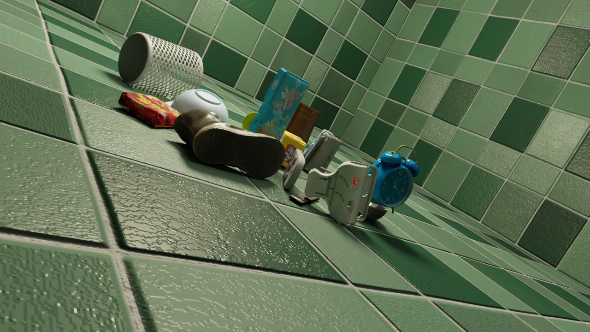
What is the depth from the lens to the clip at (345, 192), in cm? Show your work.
Opposite edges: (304, 192), (372, 192)
Real size parallel to the image plane ≈ 14.0 cm
Size in pixels = 372 − 304 = 68 px
Focal length ≈ 420 px
Distance from the camera = focal length × real size ÷ size in pixels = 420 × 14.0 ÷ 68 = 86.5 cm
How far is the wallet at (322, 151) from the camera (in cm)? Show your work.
Opposite edges: (333, 134), (305, 171)
Real size parallel to the image plane ≈ 14.1 cm
Size in pixels = √((333 − 305)² + (171 − 134)²) = 46 px
Distance from the camera = focal length × real size ÷ size in pixels = 420 × 14.1 ÷ 46 = 128.7 cm
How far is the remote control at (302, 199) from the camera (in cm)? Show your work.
Opposite edges: (291, 200), (319, 197)
Real size parallel to the image plane ≈ 6.1 cm
Size in pixels = √((319 − 291)² + (200 − 197)²) = 28 px
Distance from the camera = focal length × real size ÷ size in pixels = 420 × 6.1 ÷ 28 = 91.5 cm
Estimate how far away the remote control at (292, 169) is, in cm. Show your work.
Opposite edges: (302, 152), (283, 188)
Real size parallel to the image plane ≈ 9.2 cm
Size in pixels = √((302 − 283)² + (188 − 152)²) = 41 px
Distance from the camera = focal length × real size ÷ size in pixels = 420 × 9.2 ÷ 41 = 94.2 cm
